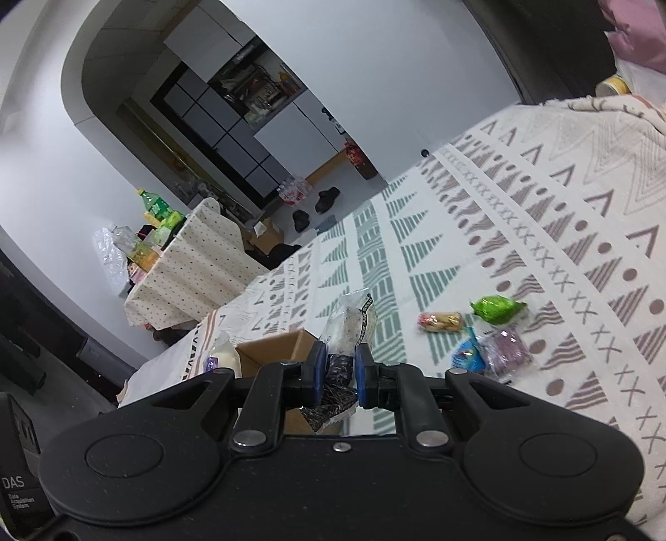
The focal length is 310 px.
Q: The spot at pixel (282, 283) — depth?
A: about 28.8 inches
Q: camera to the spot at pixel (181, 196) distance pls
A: about 112.7 inches
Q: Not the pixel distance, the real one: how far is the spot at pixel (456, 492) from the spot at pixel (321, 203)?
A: about 84.6 inches
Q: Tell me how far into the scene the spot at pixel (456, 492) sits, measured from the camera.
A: about 1.6 inches
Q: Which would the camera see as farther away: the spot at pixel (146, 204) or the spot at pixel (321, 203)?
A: the spot at pixel (321, 203)
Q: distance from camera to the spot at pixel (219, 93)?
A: about 104.5 inches
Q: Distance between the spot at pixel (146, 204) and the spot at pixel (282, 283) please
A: about 31.3 inches
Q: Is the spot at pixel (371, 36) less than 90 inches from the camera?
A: yes
